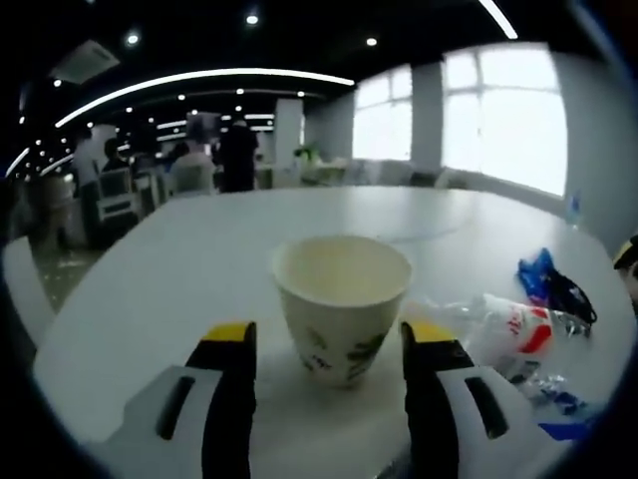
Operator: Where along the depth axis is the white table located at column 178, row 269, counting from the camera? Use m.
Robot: 0.220 metres.
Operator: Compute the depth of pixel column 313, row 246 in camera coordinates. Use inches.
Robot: 4.8 inches from the camera.
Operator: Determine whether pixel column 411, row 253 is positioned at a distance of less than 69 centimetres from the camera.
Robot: yep
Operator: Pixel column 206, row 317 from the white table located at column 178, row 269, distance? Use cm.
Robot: Approximately 11.0 centimetres.
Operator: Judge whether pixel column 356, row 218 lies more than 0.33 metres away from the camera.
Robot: yep
